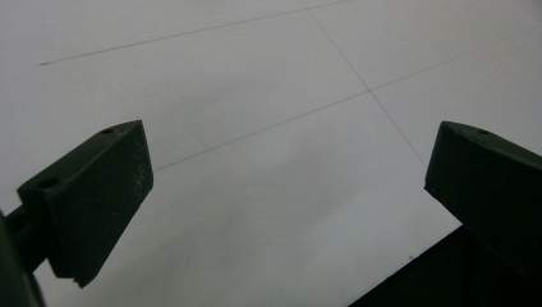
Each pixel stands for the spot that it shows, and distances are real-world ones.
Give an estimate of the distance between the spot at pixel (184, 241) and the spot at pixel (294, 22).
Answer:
185 millimetres
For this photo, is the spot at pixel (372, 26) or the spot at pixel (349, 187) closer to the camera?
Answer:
the spot at pixel (349, 187)
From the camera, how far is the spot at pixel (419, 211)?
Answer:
171 millimetres
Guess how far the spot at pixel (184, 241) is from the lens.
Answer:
139 millimetres
